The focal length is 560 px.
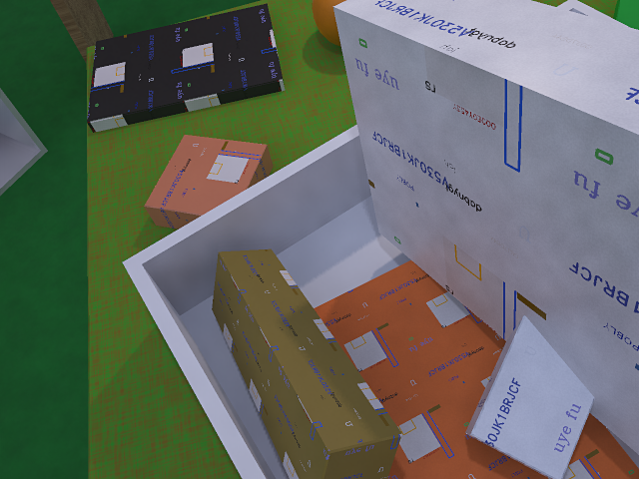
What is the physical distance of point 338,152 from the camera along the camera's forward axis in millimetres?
395

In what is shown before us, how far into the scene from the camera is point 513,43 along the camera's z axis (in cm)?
22.7

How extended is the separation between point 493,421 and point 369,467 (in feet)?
0.217

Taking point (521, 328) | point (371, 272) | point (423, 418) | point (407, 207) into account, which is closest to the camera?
point (521, 328)

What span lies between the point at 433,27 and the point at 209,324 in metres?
0.257

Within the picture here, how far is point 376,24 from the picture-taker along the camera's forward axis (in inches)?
10.51

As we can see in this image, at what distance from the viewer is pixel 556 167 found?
21.0 centimetres

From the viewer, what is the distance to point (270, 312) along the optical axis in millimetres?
322

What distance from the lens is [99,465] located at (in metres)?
0.363

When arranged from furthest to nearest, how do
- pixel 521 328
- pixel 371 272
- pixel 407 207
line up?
pixel 371 272, pixel 407 207, pixel 521 328

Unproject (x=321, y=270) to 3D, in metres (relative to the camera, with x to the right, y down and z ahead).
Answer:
(0.002, 0.024, 0.421)

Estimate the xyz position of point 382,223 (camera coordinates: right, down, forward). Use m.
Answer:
(0.044, -0.011, 0.390)

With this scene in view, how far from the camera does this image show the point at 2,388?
48.00 inches

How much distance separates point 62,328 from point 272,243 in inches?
41.14

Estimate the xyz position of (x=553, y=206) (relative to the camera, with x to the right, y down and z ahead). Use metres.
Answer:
(0.093, -0.013, 0.223)

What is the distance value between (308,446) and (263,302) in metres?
0.097

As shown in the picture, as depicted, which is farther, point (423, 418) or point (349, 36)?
point (423, 418)

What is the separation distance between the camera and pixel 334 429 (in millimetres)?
250

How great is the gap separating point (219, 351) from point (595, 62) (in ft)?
0.961

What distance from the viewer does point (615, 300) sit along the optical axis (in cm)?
22.0

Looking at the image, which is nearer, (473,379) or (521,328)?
(521,328)

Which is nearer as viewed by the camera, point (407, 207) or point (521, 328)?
point (521, 328)

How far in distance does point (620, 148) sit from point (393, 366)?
19.8 centimetres
